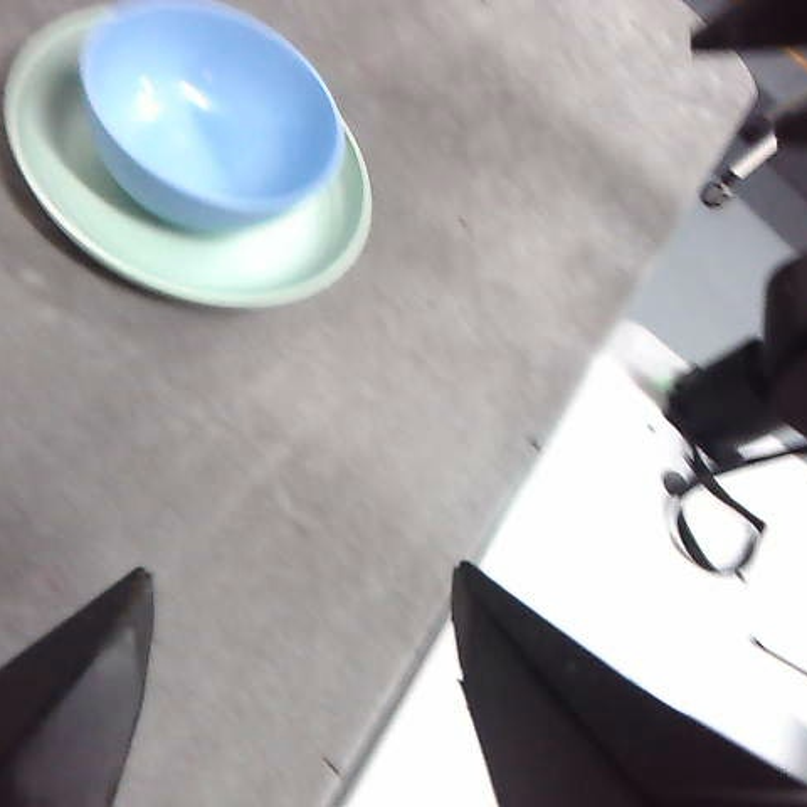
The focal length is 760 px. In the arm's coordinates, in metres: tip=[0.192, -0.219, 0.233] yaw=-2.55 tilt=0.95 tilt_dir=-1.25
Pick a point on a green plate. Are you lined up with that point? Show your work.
Green plate: at (276, 261)
Spot straight below the gripper: (118, 754)
Gap right in the picture ≈ 0.055 m
Gap up in the picture ≈ 0.254 m
Picture right, in the arm's axes = (cos(yaw), sin(yaw)) = (cos(-2.55), sin(-2.55)) = (-0.830, -0.558)
Picture up, in the arm's axes = (-sin(yaw), cos(yaw)) = (0.558, -0.830)
Move = gap right × picture right + gap up × picture up = 0.055 × (-0.830, -0.558) + 0.254 × (0.558, -0.830) = (0.096, -0.242) m
New position = tip + move = (0.192, -0.219) + (0.096, -0.242) = (0.288, -0.461) m
Distance to move = √(0.096² + (-0.242)²) = 0.260 m
Lined up (within 0.02 m)? 0.260 ≥ 0.02, so no
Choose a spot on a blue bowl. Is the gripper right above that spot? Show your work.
Blue bowl: at (216, 121)
Spot straight below the gripper: (118, 754)
Gap right in the picture ≈ 0.012 m
Gap up in the picture ≈ 0.337 m
Picture right, in the arm's axes = (cos(yaw), sin(yaw)) = (cos(-2.55), sin(-2.55)) = (-0.830, -0.558)
Picture up, in the arm's axes = (-sin(yaw), cos(yaw)) = (0.558, -0.830)
Move = gap right × picture right + gap up × picture up = 0.012 × (-0.830, -0.558) + 0.337 × (0.558, -0.830) = (0.178, -0.286) m
New position = tip + move = (0.192, -0.219) + (0.178, -0.286) = (0.370, -0.505) m
Distance to move = √(0.178² + (-0.286)²) = 0.337 m
Lined up (within 0.02 m)? 0.337 ≥ 0.02, so no
